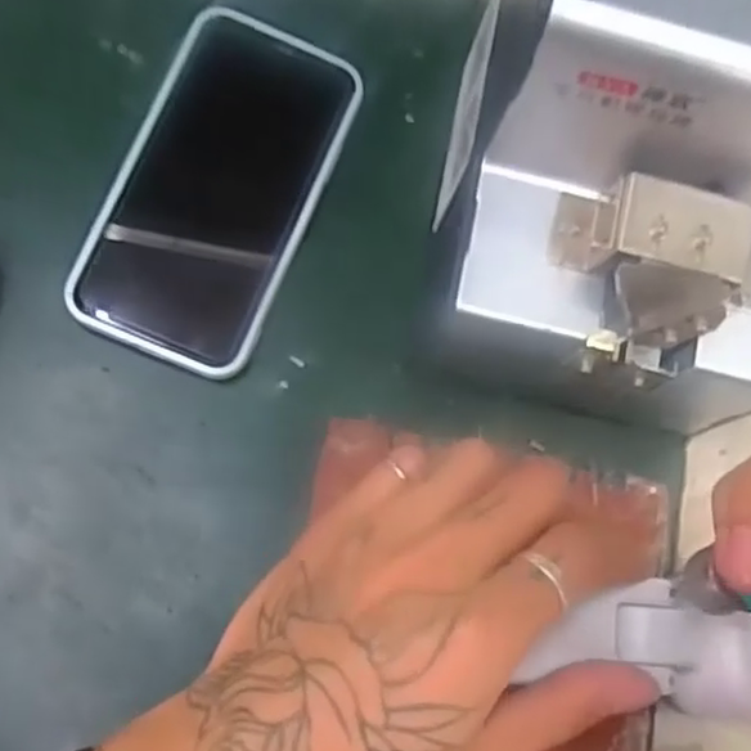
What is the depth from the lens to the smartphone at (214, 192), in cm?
34.5
